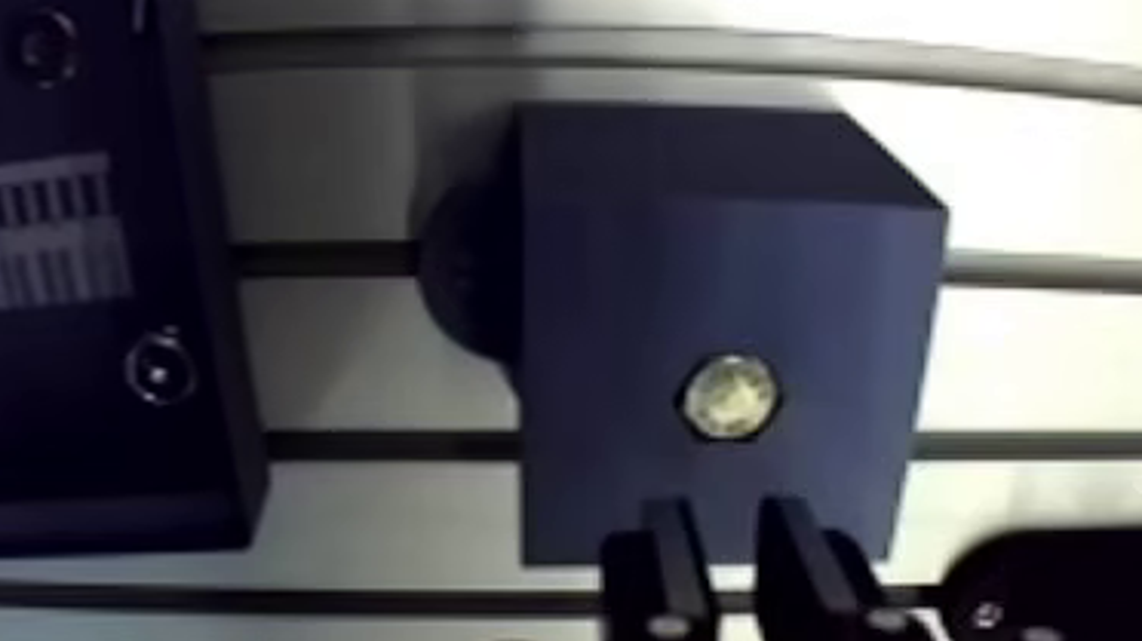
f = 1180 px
The dark block at [738, 234] — how wide is it in reality? Give it in centimetres. Digits only.
=> 7
Estimate depth: the dark block at [738, 234]. Give it in centimetres. Digits only.
=> 19
